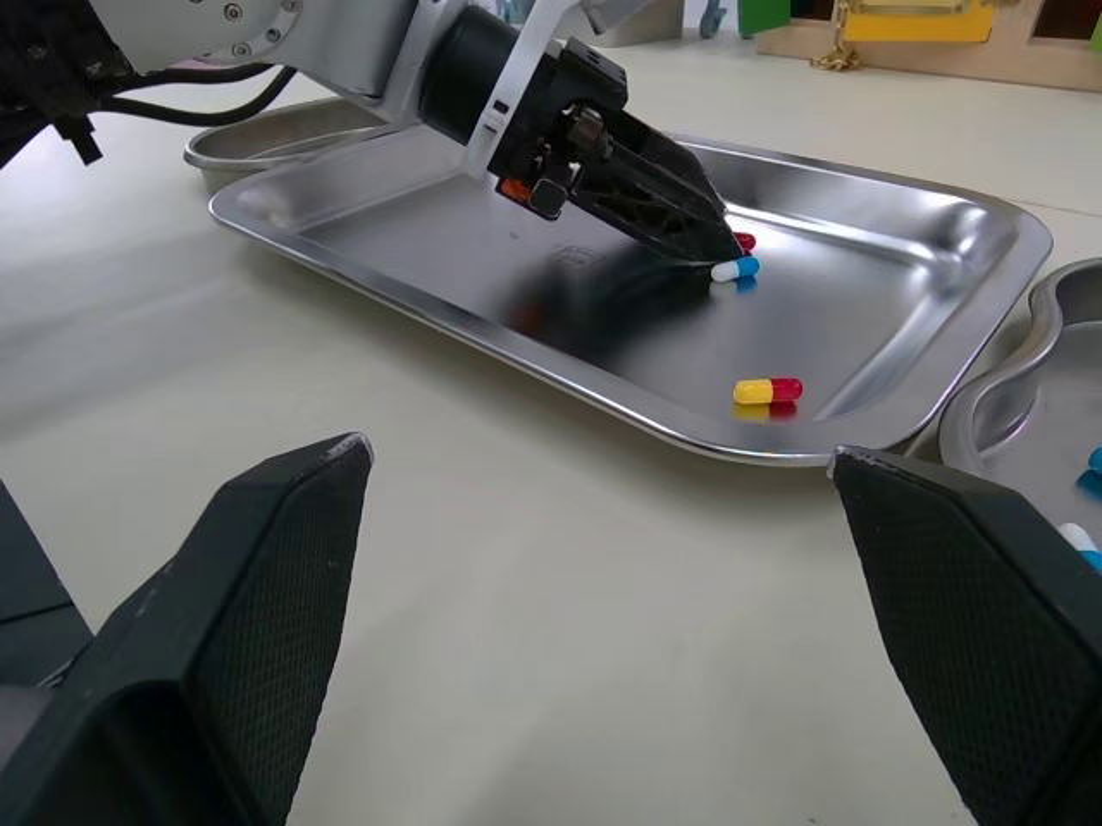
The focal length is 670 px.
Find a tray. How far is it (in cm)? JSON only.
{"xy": [889, 279], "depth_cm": 26.6}
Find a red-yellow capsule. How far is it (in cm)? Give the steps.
Pixel: (751, 391)
Endpoints: (733, 393), (800, 388)
Size in the image = √((800 - 733)² + (393 - 388)²) = 67 px
Physical size ≈ 2.1 cm
Depth = focal length × physical size / size in the image = 670 × 2.1 / 67 = 21.0 cm
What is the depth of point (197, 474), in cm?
19.2
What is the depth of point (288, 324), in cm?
26.1
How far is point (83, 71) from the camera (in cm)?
22.1
